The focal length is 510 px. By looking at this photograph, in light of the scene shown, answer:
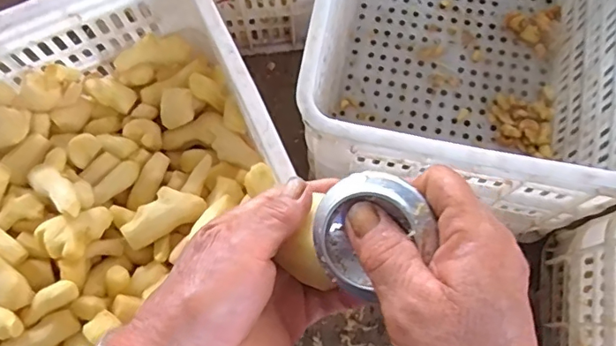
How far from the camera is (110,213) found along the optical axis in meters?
0.53

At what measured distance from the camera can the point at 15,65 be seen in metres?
0.56

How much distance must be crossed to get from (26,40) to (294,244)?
0.42 metres

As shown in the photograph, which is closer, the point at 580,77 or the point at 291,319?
the point at 291,319

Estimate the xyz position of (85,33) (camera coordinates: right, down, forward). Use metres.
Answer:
(-0.247, -0.155, 0.566)

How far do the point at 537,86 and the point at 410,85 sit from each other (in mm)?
187

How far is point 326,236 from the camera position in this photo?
0.26 m

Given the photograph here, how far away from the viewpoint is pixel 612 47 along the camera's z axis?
62.6 cm

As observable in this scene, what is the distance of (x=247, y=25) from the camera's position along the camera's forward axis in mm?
748

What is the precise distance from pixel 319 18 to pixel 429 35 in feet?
1.21

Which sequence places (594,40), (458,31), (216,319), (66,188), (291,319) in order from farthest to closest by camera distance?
(458,31) → (594,40) → (66,188) → (291,319) → (216,319)

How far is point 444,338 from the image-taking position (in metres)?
0.20

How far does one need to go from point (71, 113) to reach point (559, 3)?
2.418 feet

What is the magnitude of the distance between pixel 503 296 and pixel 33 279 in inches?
18.15

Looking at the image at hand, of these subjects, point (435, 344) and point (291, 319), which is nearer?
point (435, 344)

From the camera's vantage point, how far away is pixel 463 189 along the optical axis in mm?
234

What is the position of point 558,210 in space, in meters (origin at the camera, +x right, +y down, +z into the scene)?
(0.268, 0.040, 0.547)

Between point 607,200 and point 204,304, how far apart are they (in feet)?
1.55

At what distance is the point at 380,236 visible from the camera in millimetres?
237

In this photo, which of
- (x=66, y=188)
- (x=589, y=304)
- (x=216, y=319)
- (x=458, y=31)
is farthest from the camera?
(x=458, y=31)

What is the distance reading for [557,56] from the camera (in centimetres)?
77.1

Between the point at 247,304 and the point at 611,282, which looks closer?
the point at 247,304

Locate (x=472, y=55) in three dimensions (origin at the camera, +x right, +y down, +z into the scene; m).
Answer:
(0.255, -0.183, 0.792)
